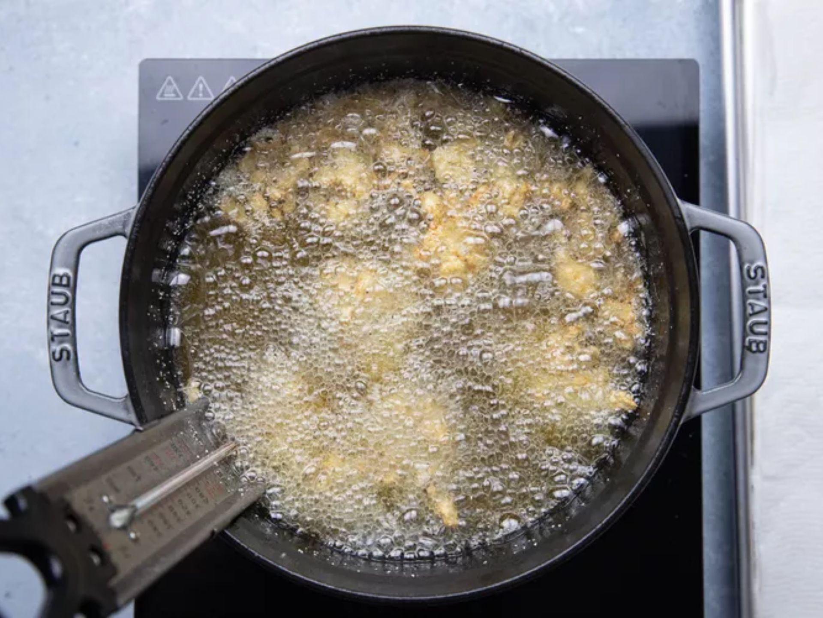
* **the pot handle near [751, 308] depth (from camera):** 20 inches
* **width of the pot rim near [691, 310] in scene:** 10 inches
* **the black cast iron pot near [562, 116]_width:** 14 inches
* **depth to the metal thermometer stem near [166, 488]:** 17 inches
